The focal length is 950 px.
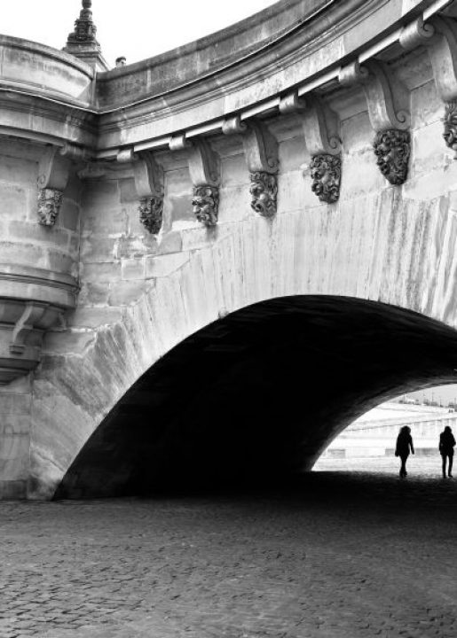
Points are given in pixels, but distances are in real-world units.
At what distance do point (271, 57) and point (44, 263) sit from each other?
13.4 ft

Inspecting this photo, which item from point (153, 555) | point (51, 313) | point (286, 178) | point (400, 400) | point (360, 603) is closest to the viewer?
point (360, 603)

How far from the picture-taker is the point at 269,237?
9773mm

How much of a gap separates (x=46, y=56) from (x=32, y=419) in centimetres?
450

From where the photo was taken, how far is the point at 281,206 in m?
9.73

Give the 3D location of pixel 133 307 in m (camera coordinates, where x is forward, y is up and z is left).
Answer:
(11.52, 0.14, 1.15)

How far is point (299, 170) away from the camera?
962 centimetres

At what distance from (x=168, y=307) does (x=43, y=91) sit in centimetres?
300

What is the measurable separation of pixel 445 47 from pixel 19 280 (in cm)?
601

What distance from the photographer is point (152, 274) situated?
11.4 m

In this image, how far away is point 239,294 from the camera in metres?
10.1

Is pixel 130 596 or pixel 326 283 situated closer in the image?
pixel 130 596

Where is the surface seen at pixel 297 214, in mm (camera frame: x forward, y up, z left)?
(9461, 1033, -686)

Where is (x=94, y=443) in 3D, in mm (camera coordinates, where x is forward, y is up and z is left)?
(11867, -1550, 1666)

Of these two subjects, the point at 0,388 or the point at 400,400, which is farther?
the point at 400,400

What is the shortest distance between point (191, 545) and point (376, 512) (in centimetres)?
376

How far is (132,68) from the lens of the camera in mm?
11812

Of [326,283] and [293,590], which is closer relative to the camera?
[293,590]

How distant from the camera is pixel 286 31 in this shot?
9117mm

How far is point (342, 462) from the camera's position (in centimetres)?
2808

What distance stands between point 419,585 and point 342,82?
167 inches

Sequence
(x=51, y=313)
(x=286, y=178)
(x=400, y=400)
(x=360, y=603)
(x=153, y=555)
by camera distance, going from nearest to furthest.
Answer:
(x=360, y=603)
(x=153, y=555)
(x=286, y=178)
(x=51, y=313)
(x=400, y=400)

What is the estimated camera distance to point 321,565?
762 centimetres
